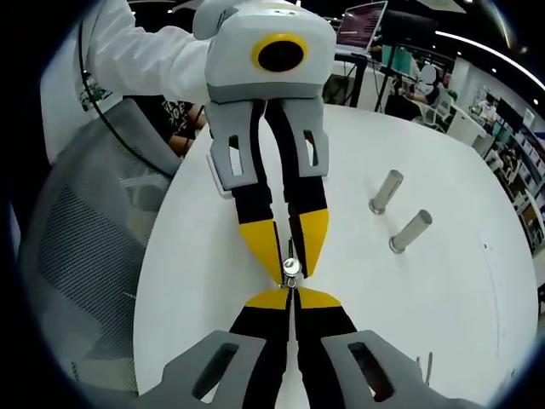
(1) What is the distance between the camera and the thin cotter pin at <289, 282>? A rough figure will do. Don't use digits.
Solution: Twelve centimetres.
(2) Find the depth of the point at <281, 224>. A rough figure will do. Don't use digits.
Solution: Twenty-one centimetres.
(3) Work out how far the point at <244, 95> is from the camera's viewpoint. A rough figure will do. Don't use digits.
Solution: Ten centimetres.
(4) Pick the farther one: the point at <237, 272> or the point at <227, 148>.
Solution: The point at <237, 272>.
